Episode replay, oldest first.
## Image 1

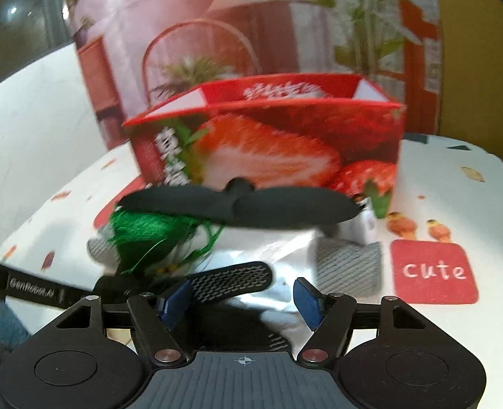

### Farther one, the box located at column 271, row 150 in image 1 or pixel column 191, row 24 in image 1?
pixel column 191, row 24 in image 1

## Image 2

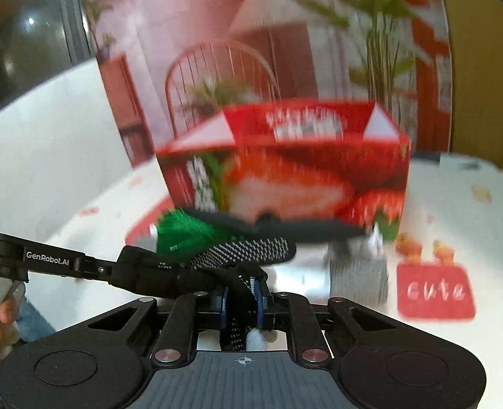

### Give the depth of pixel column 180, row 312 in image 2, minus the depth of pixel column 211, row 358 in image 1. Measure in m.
0.023 m

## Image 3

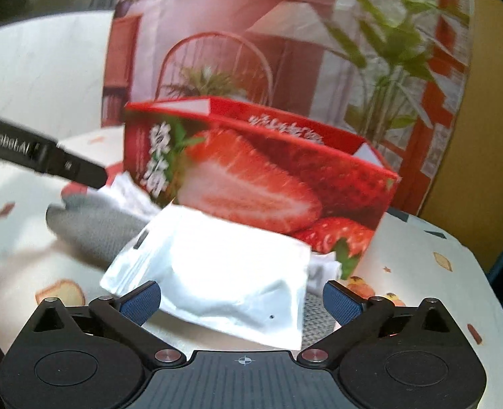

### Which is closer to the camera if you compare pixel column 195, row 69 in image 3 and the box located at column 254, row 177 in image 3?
the box located at column 254, row 177 in image 3

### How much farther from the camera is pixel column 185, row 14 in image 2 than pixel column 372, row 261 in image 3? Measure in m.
0.309 m

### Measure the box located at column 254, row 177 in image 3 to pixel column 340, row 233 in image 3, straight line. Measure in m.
about 0.102 m

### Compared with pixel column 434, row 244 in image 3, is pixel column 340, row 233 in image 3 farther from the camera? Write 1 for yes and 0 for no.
0

